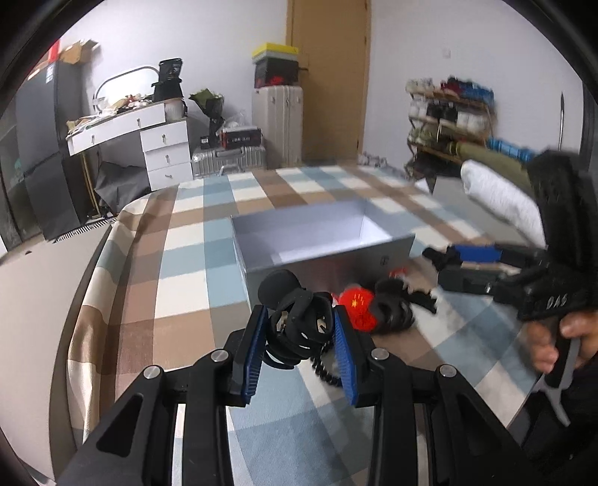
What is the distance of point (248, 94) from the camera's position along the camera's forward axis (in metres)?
1.55

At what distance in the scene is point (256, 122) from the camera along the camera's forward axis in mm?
1563

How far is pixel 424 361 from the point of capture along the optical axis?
173 millimetres

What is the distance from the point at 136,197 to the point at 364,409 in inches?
71.54

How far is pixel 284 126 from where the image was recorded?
4.720ft

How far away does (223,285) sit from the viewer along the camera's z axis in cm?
24.6

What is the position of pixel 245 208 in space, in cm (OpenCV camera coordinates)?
(-9.5, -8.4, 39.8)

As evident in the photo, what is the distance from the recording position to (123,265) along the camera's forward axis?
0.842 feet

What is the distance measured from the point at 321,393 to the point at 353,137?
2.51 metres

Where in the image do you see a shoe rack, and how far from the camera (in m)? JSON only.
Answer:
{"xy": [448, 111], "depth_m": 1.004}

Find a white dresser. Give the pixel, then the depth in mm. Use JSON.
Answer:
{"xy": [149, 142], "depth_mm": 1158}

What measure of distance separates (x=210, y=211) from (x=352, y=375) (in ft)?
1.26

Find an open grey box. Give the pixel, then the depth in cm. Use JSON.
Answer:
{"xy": [321, 239], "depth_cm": 30.4}

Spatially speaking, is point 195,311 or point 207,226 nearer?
point 195,311

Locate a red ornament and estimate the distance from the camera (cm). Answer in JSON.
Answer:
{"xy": [358, 303], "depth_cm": 19.8}

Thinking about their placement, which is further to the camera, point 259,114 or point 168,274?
point 259,114

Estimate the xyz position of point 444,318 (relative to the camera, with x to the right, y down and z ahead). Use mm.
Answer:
(161, 70, 212)

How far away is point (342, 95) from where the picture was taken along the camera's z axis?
73.33 inches

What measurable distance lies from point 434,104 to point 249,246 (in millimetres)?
1583

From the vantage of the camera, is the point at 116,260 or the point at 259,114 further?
the point at 259,114

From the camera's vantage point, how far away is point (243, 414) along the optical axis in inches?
5.41
